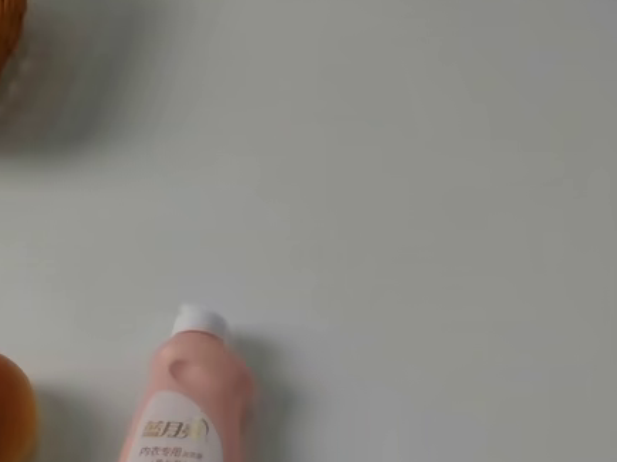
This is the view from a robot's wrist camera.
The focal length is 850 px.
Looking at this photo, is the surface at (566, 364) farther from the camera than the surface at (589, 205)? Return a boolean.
False
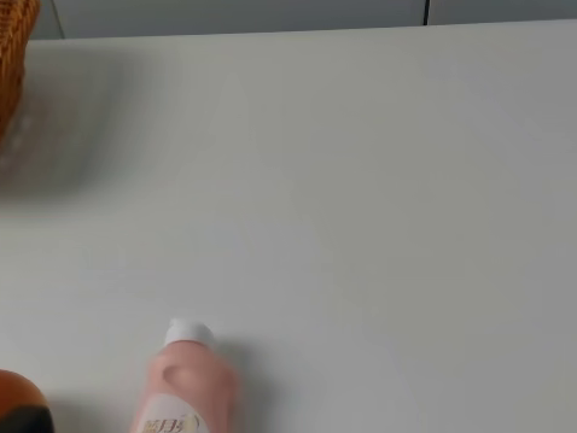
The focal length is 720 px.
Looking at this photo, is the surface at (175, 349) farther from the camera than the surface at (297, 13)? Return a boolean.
False
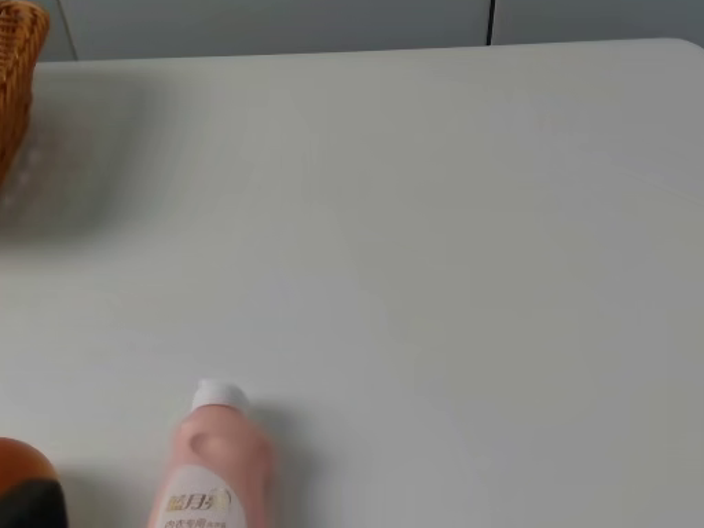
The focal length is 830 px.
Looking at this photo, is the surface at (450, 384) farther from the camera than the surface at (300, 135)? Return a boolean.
False
